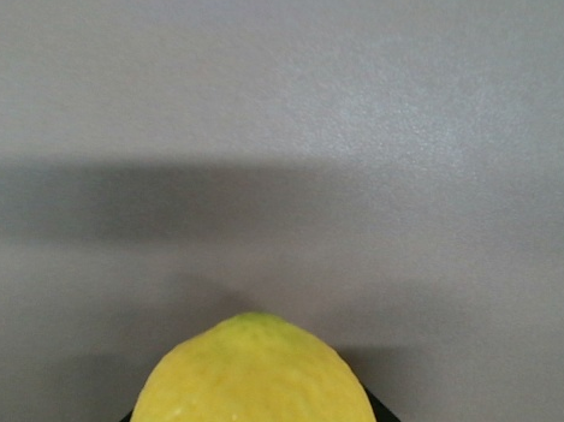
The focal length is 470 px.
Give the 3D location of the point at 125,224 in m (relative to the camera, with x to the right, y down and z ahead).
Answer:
(-0.052, 0.005, 0.157)

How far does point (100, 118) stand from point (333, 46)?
8.0 cm

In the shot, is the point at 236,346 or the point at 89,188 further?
the point at 89,188

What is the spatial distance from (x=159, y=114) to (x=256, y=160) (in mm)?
35

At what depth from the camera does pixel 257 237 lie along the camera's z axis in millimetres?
156

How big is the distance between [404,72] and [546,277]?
8.4cm

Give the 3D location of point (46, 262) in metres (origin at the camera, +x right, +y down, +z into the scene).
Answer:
(-0.080, 0.018, 0.159)

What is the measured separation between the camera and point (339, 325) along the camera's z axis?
0.158 metres

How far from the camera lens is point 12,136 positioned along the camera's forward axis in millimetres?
156

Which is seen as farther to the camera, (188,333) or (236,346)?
(188,333)

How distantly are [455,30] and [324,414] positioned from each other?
123 millimetres

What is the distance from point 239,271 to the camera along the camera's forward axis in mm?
157

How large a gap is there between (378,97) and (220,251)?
73 mm

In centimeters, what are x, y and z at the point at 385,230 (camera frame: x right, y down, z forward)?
(3.5, 0.7, 15.5)

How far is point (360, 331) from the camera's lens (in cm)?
15.8

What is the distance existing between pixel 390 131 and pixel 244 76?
0.051m

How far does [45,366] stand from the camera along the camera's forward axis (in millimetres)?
161

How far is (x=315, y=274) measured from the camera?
15.7 centimetres

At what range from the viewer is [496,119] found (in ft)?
0.496

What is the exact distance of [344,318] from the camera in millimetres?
158
